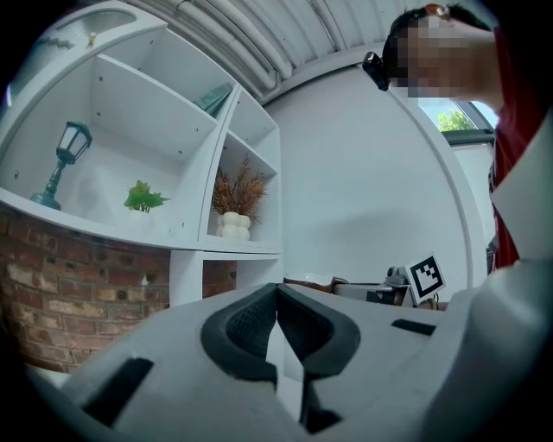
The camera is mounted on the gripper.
Of pixel 276,104 and pixel 372,116, the more distant from the viewpoint is pixel 276,104.
The distance separating pixel 325,173 and pixel 380,157 is roughly 291 millimetres.
The estimated depth of pixel 325,173 from the camera is 640 millimetres.
From the camera's viewpoint, the farther of pixel 380,157 and pixel 188,112 is pixel 380,157.
The camera's distance to pixel 179,154 comes out to 371 millimetres.
Measured from the camera, pixel 190,312 is 57 millimetres away.
The distance from pixel 188,112 to pixel 276,104 is 1231 millimetres.
